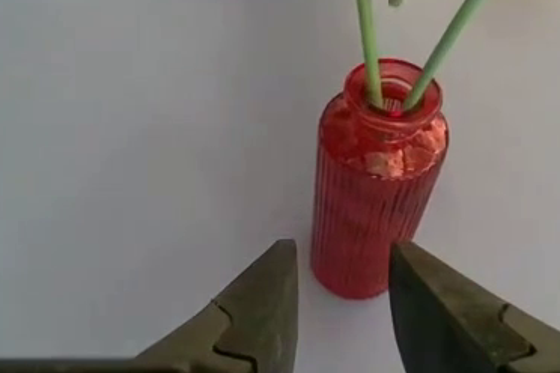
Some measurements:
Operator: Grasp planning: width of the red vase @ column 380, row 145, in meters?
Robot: 0.046 m
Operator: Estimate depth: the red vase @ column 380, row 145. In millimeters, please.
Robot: 174 mm
